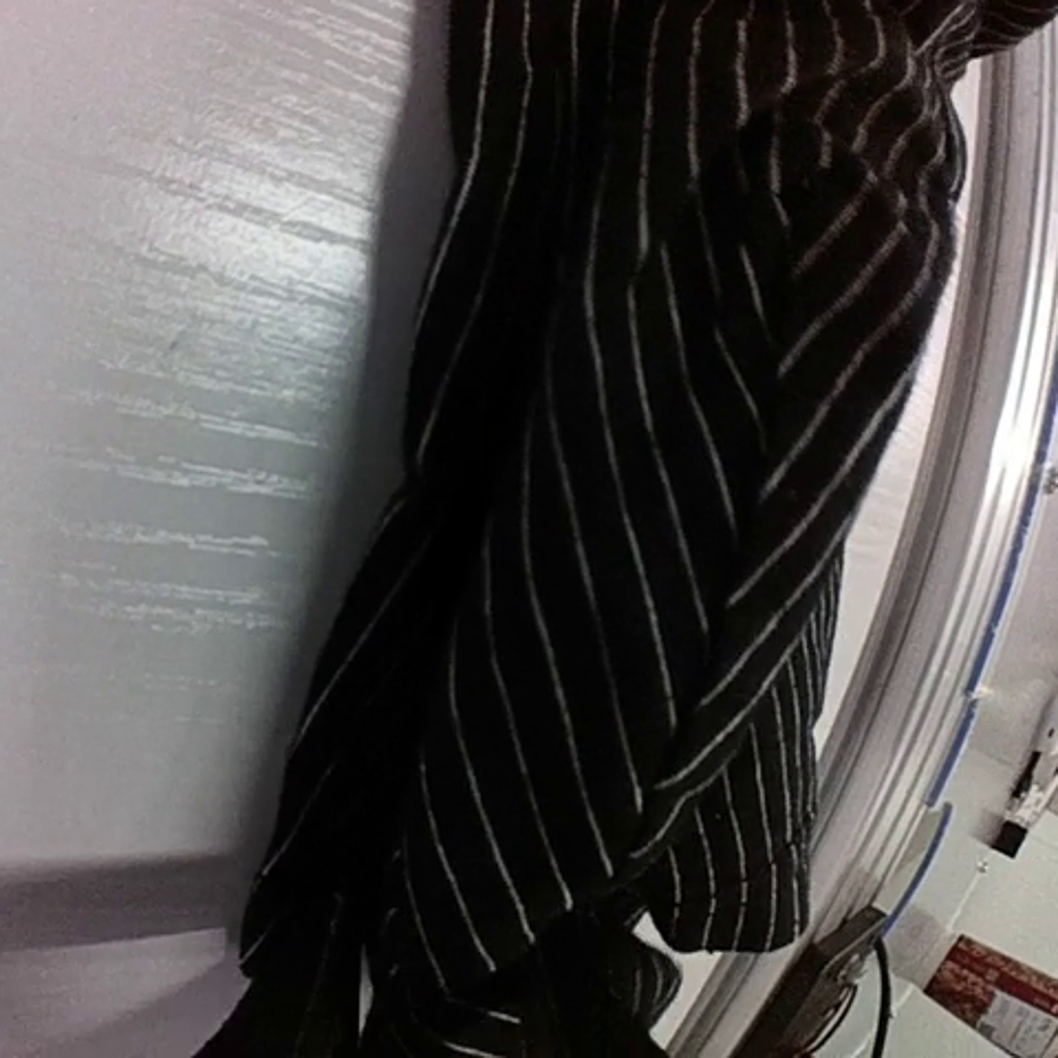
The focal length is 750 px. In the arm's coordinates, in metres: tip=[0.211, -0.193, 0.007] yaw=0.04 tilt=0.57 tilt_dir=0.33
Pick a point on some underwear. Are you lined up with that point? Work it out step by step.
Underwear: pixel (631, 508)
Spot straight below the gripper: (431, 904)
Error right in the image ≈ 0.009 m
Error up in the image ≈ 0.059 m
Image right, in the arm's axes = (cos(yaw), sin(yaw)) = (cos(0.04), sin(0.04)) = (0.999, 0.040)
Image up, in the arm's axes = (-sin(yaw), cos(yaw)) = (-0.040, 0.999)
Move = error right · image right + error up · image up = 0.009 · (0.999, 0.040) + 0.059 · (-0.040, 0.999) = (0.007, 0.059) m
Target = tip + move = (0.211, -0.193) + (0.007, 0.059) = (0.218, -0.134) m
Distance to move = √(0.007² + 0.059²) = 0.059 m
Lined up (within 0.02 m)? 0.059 ≥ 0.02, so no
